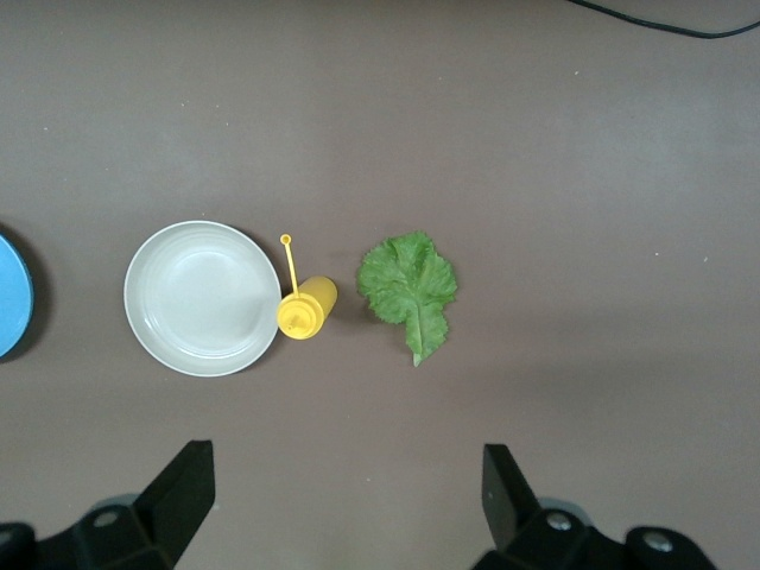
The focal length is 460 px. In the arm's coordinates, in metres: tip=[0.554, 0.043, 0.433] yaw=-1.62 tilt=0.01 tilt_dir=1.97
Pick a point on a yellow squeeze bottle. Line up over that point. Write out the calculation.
Yellow squeeze bottle: pixel (304, 309)
Spot straight below the gripper: (373, 294)
Offset right in the image: about -0.064 m
Offset up in the image: about 0.005 m (as if seen from straight overhead; perspective puts the point's pixel below the landing spot)
Image right, in the arm's axes = (cos(yaw), sin(yaw)) = (cos(-1.62), sin(-1.62)) = (-0.049, -0.999)
Image up, in the arm's axes = (-sin(yaw), cos(yaw)) = (0.999, -0.049)
Move = offset right * image right + offset up * image up = -0.064 * (-0.049, -0.999) + 0.005 * (0.999, -0.049) = (0.008, 0.064) m
Goal = tip + move = (0.554, 0.043) + (0.008, 0.064) = (0.562, 0.107) m
Distance to move = sqrt(0.008^2 + 0.064^2) = 0.064 m
Lined up to begin with (within 0.02 m)? 0.064 >= 0.02, so no
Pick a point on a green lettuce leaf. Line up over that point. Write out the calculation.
Green lettuce leaf: pixel (407, 284)
Spot straight below the gripper: (373, 294)
Offset right in the image: about 0.042 m
Offset up in the image: about 0.013 m
Image right, in the arm's axes = (cos(yaw), sin(yaw)) = (cos(-1.62), sin(-1.62)) = (-0.049, -0.999)
Image up, in the arm's axes = (-sin(yaw), cos(yaw)) = (0.999, -0.049)
Move = offset right * image right + offset up * image up = 0.042 * (-0.049, -0.999) + 0.013 * (0.999, -0.049) = (0.011, -0.043) m
Goal = tip + move = (0.554, 0.043) + (0.011, -0.043) = (0.565, 0.000) m
Distance to move = sqrt(0.011^2 + (-0.043)^2) = 0.044 m
Lined up to begin with (within 0.02 m)? 0.044 >= 0.02, so no
